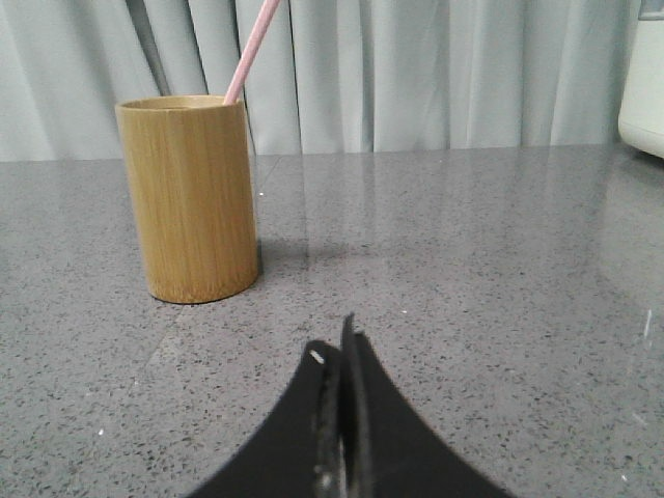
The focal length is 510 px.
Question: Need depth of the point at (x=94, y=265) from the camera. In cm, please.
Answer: 42.0

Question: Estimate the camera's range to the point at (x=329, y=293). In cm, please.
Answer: 35.6

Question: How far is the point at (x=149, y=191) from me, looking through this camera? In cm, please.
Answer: 32.4

